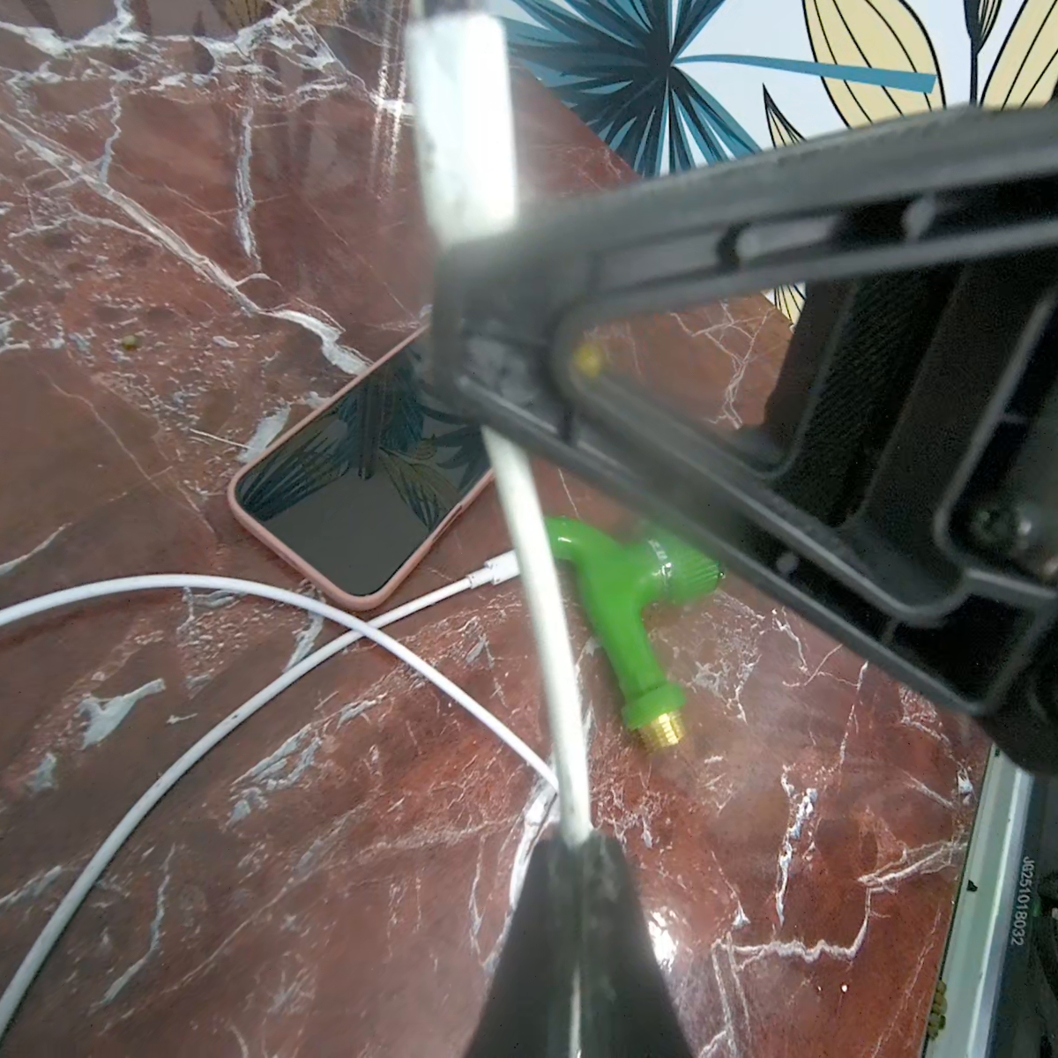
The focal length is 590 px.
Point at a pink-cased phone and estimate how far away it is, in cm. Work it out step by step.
Pixel: (360, 495)
Opposite edges: (317, 408), (437, 542)
Apparent size = √((437 - 317)² + (542 - 408)²) = 180 px
True size ≈ 7.8 cm
Depth = focal length × true size / apparent size = 590 × 7.8 / 180 = 25.6 cm
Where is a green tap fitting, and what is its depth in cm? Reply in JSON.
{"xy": [629, 585], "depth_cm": 26.2}
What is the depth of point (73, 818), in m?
0.178
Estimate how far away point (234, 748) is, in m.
0.201
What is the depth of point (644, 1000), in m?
0.062
